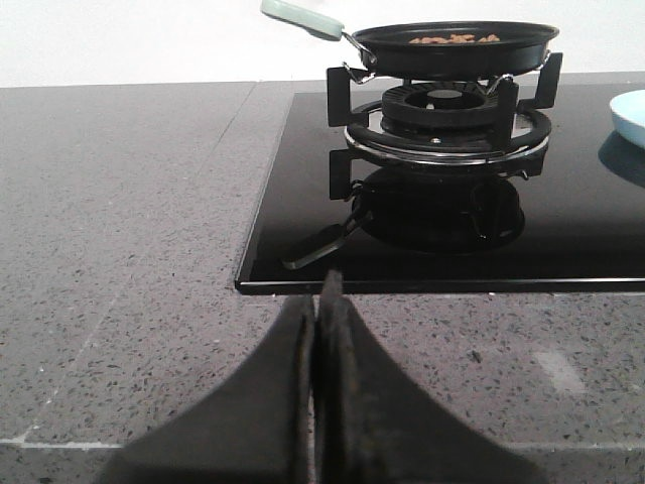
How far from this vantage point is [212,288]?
25.1 centimetres

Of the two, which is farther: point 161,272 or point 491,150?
point 491,150

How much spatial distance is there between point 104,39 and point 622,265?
0.672m

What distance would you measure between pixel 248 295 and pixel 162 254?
0.227 feet

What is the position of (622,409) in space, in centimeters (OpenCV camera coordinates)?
(10.7, 6.8, 17.7)

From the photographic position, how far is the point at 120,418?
0.181m

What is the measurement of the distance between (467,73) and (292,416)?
333 mm

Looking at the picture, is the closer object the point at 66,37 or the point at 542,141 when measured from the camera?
the point at 542,141

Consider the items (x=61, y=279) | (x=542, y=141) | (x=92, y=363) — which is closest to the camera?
(x=92, y=363)

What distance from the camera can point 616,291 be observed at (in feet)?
0.783

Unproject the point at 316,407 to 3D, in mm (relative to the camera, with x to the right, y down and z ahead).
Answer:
(-1, 40, 106)

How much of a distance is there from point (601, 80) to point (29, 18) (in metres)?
0.755

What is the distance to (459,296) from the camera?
23.8 centimetres

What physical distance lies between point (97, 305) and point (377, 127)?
0.908ft

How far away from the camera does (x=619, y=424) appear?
0.172 meters

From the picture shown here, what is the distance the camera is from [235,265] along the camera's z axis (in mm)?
270

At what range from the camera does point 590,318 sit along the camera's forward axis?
0.728 ft

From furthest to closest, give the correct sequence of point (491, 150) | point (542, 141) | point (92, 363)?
point (542, 141)
point (491, 150)
point (92, 363)

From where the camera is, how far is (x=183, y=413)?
0.067 m

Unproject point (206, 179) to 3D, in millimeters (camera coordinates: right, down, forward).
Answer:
(-90, -31, 381)

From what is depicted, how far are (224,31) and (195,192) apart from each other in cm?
38.9

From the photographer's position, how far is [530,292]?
24.1 centimetres
